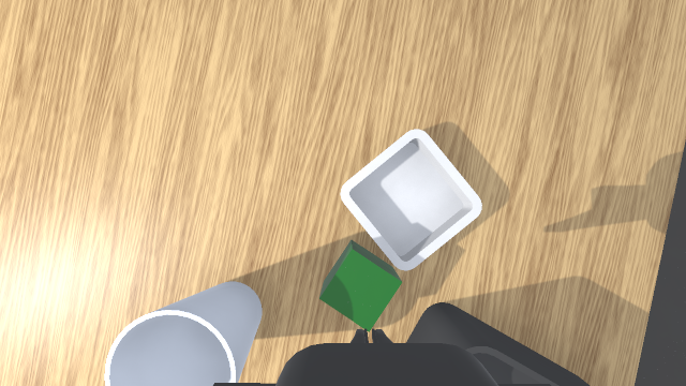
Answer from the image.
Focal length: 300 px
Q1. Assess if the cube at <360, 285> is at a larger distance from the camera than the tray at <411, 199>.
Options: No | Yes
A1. No

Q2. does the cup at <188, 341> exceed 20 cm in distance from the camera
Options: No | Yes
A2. Yes

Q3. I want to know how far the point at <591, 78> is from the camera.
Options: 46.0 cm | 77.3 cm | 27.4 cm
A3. 27.4 cm

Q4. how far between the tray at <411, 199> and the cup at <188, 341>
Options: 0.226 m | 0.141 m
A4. 0.226 m

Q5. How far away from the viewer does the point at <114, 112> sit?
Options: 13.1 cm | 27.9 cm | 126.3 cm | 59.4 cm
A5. 27.9 cm

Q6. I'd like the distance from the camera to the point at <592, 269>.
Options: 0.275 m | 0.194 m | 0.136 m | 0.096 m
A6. 0.275 m

